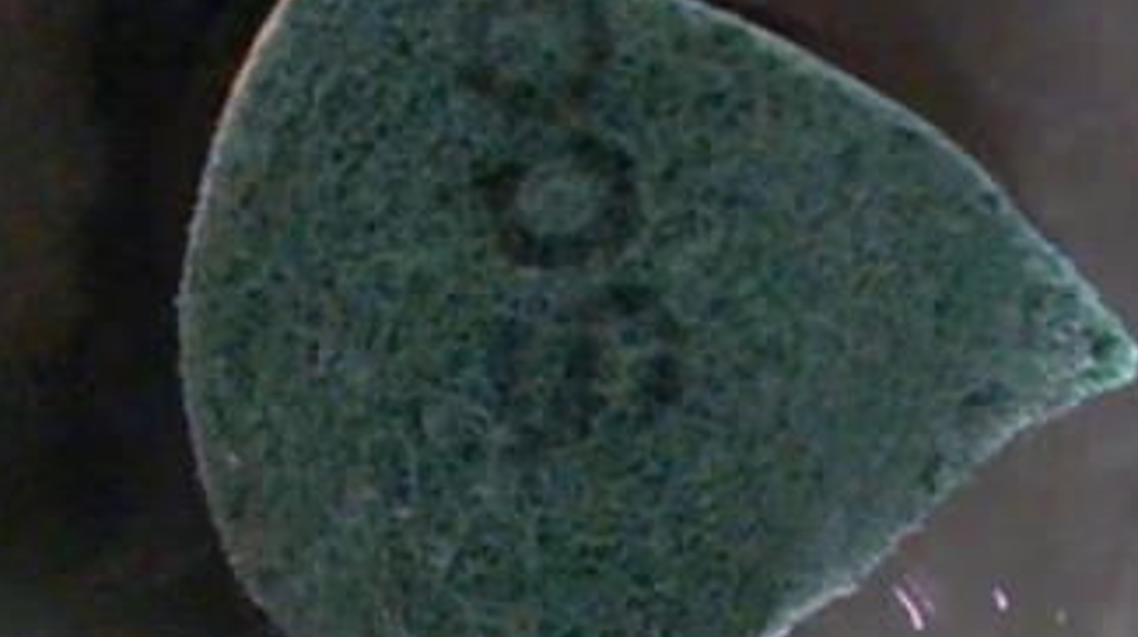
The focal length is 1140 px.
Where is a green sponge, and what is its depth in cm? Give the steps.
Location: (632, 316)
Opposite edges: (218, 142), (790, 626)
Apparent size = sqrt((790 - 218)**2 + (626 - 142)**2) = 749 px
Real size ~ 5.4 cm
Depth = focal length * real size / apparent size = 1140 * 5.4 / 749 = 8.2 cm
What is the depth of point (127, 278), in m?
0.091
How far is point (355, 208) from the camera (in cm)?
7.9
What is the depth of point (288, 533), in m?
0.082
